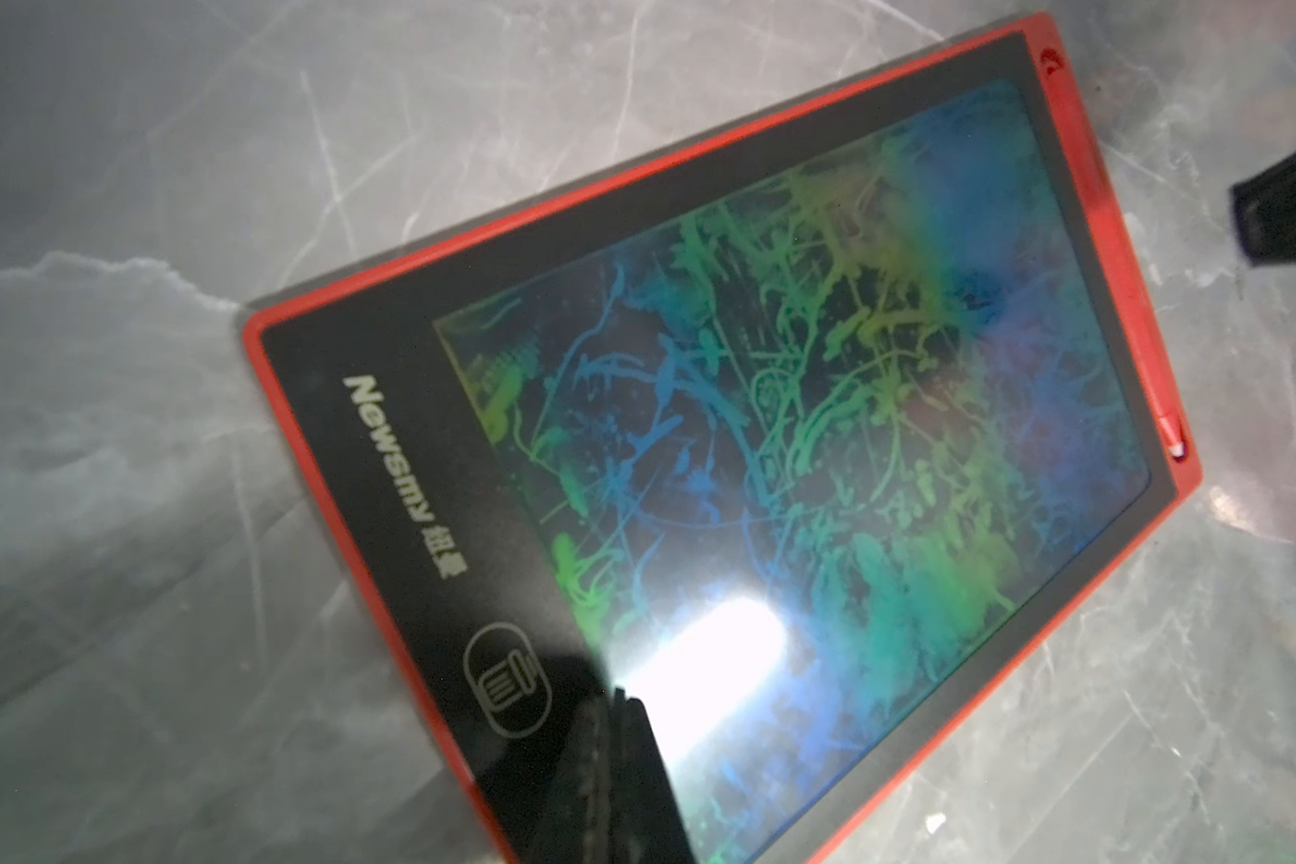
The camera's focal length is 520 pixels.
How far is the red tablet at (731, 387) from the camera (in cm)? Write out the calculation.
Actual span ≈ 14.4 cm
Edges: (641, 162), (891, 788)
Apparent span = √((891 − 641)² + (788 − 162)²) = 674 px
Depth = focal length × actual span ÷ apparent span = 520 × 14.4 ÷ 674 = 11.1 cm
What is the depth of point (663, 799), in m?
0.070
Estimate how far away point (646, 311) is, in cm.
10.5
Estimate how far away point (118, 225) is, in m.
0.080
